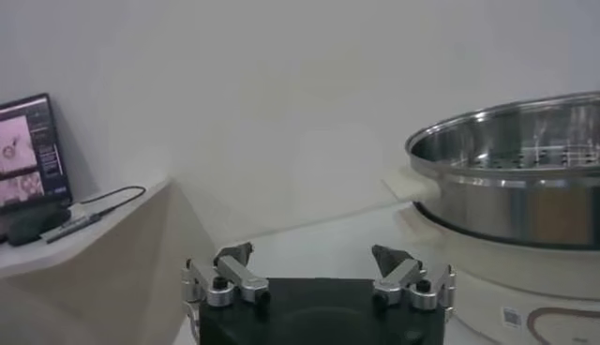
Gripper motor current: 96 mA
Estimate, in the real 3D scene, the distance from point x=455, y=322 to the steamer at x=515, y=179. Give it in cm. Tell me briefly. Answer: Looks like 23.4 cm.
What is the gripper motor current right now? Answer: 96 mA
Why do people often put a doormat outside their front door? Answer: So that people can wipe dirt and water off their shoes before going in.
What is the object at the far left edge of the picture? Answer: A screen that is switched on
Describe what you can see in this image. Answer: A black and silver gripper points toward a white surface by a pale wall, with a round metal pot on a white base to the right and a lit screen on a shelf to the left.
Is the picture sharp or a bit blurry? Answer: It is a bit blurry and soft, with little fine detail.
